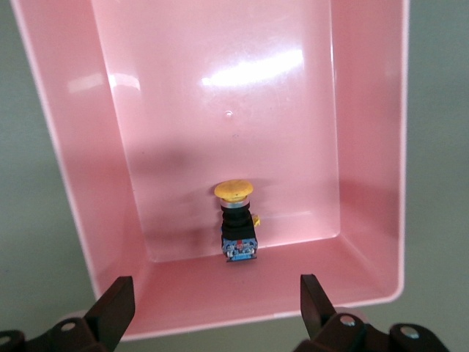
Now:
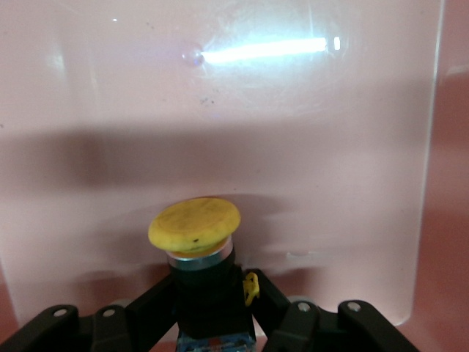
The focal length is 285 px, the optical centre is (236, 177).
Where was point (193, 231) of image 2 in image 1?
[235, 191]
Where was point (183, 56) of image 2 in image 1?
[224, 115]
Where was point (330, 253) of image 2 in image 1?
[296, 202]
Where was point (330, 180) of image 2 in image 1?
[293, 167]
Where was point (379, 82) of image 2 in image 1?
[311, 122]
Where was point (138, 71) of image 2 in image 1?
[204, 124]
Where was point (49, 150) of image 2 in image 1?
[164, 161]
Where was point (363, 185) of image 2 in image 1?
[308, 168]
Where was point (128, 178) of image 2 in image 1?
[200, 172]
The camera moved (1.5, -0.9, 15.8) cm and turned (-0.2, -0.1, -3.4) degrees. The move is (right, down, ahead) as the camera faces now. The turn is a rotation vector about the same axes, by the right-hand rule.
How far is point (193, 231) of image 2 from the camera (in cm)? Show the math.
In image 1: (235, 191)
Lens distortion: small
With the camera's turn undone = (235, 191) rotated by (0.2, 0.1, 3.4) degrees = (235, 190)
Parallax in x = 235 - 193 = 42 px
Pixels from centre = 235 - 236 = -1 px
Depth = (focal length · move right - pixels from centre · move ahead) / parallax = (285 · 1.5 - (-1) · 15.8) / 42 = (427.5 - (-15.8)) / 42 = 443.3 / 42 = 10.6 cm
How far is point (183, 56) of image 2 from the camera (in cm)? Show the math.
In image 1: (224, 115)
Lens distortion: small
With the camera's turn undone = (224, 115) rotated by (0.2, 0.1, 3.4) degrees = (228, 113)
Parallax in y = 113 - 56 = 57 px
Pixels from centre = 113 - 177 = -64 px
Depth = (focal length · move down - pixels from centre · move ahead) / parallax = (285 · (-0.9) - (-64) · 15.8) / 57 = (-256.5 - (-1011.2)) / 57 = 754.7 / 57 = 13.2 cm
